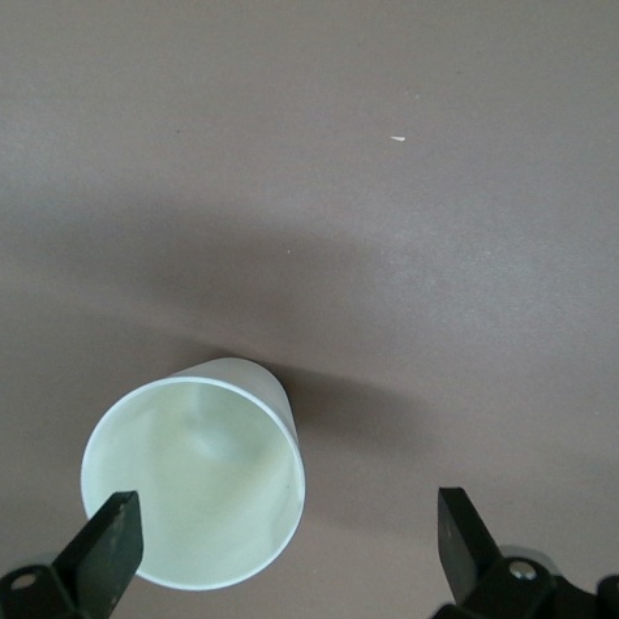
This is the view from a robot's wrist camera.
Q1. How much further along its pointing direction must the tool tip go to reach the level of the small white cup in centimetres?
A1. 8.3

Q2. how much to nudge the hand left or right for the small white cup
Use centimetres. Use signs: + is right.
A2. -4.7

